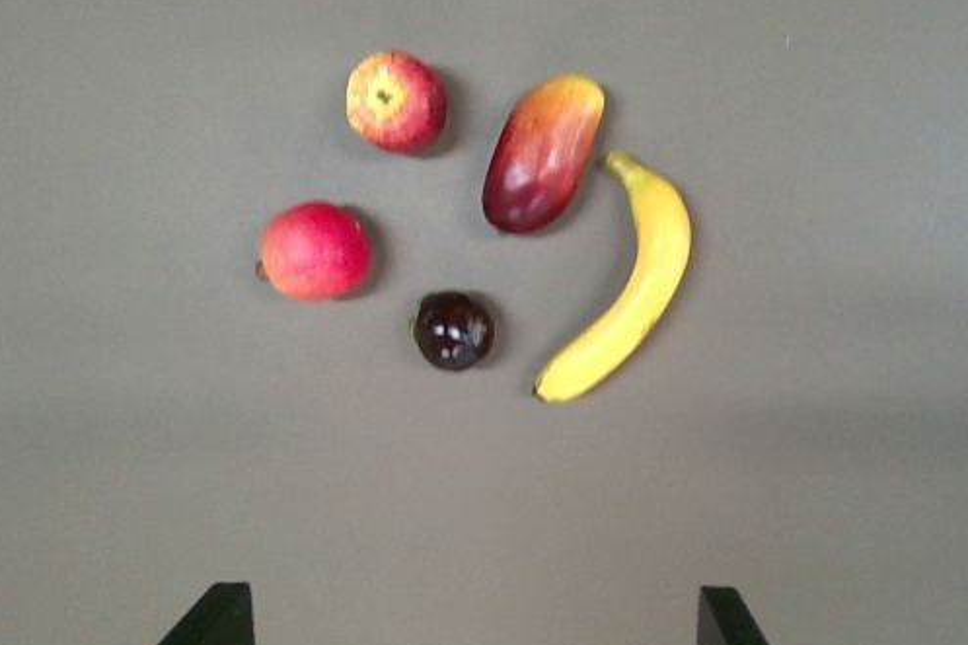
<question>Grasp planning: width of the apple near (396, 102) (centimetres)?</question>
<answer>7.0 centimeters</answer>
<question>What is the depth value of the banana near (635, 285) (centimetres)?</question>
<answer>53.8 centimeters</answer>
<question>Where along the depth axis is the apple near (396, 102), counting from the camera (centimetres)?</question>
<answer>52.2 centimeters</answer>
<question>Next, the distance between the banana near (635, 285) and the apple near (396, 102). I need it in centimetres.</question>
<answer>21.0 centimeters</answer>
